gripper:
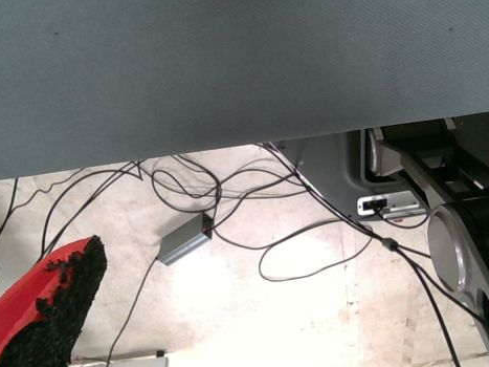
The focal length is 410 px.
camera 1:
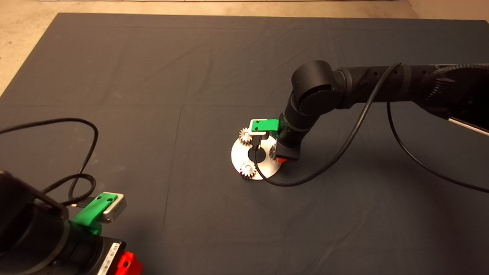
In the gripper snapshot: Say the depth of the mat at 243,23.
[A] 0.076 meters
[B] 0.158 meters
B
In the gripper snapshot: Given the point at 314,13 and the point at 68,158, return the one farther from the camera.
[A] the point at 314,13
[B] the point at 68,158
B
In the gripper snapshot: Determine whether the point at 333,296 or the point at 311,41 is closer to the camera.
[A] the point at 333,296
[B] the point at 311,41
B
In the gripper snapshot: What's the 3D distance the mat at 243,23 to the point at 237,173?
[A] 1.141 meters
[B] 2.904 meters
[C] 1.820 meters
A
